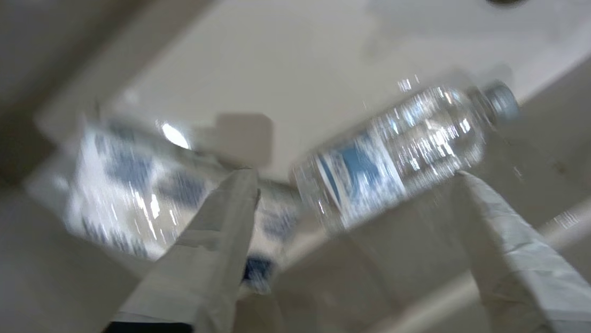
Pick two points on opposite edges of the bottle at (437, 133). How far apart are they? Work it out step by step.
Actual span ≈ 19.3 cm
Edges: (303, 201), (513, 95)
Span in pixels = sqrt((513 - 303)^2 + (201 - 95)^2) = 235 px
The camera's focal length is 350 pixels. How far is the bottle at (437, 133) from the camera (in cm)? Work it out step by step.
Depth = focal length * actual span / span in pixels = 350 * 19.3 / 235 = 28.7 cm
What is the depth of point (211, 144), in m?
0.331
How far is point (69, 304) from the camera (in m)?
0.295
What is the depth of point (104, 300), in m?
0.326
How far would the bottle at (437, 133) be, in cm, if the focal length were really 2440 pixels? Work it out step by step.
Depth = focal length * actual span / span in pixels = 2440 * 19.3 / 235 = 200.4 cm
